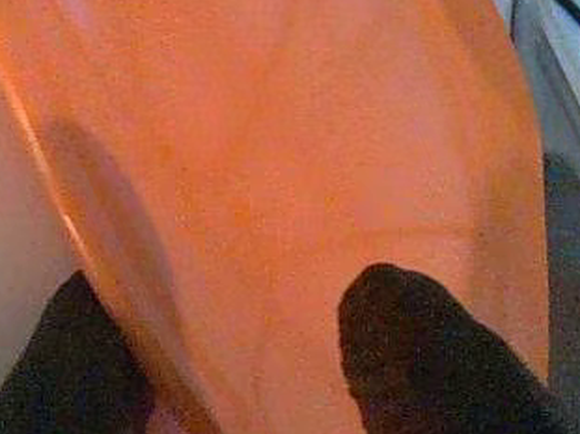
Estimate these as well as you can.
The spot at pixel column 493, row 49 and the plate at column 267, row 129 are 0.12 meters apart.
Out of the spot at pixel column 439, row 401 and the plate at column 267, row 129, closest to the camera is the spot at pixel column 439, row 401.
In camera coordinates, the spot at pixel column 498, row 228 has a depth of 0.24 meters.
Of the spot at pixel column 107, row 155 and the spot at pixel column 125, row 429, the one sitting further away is the spot at pixel column 107, row 155.
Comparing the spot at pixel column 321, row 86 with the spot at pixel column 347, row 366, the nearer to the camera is the spot at pixel column 347, row 366.
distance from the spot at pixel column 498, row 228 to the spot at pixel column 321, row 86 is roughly 0.08 meters
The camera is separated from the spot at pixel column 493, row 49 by 0.25 meters.
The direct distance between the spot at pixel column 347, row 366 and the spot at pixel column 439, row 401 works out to 0.02 meters.
